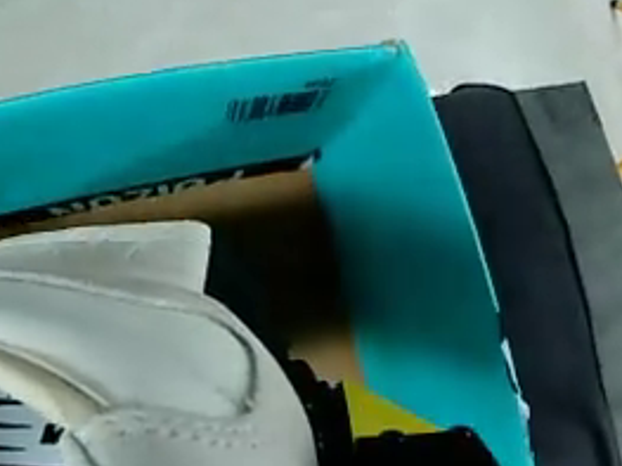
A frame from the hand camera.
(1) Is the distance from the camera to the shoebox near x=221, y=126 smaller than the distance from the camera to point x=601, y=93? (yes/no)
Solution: yes
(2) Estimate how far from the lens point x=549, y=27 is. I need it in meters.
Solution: 1.460
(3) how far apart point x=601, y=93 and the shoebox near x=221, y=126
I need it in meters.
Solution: 1.687
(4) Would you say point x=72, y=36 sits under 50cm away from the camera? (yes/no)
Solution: no
